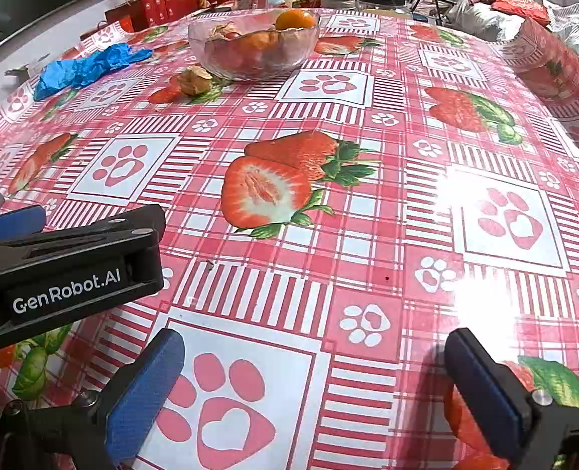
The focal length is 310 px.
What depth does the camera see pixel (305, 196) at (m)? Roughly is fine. 0.16 m
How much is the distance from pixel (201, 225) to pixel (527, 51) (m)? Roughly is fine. 0.49 m
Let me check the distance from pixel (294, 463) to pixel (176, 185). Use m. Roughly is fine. 0.15 m
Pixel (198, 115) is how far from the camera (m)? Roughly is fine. 0.22 m
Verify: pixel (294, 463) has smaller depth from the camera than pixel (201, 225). yes
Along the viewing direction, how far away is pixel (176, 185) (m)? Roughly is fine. 0.17 m
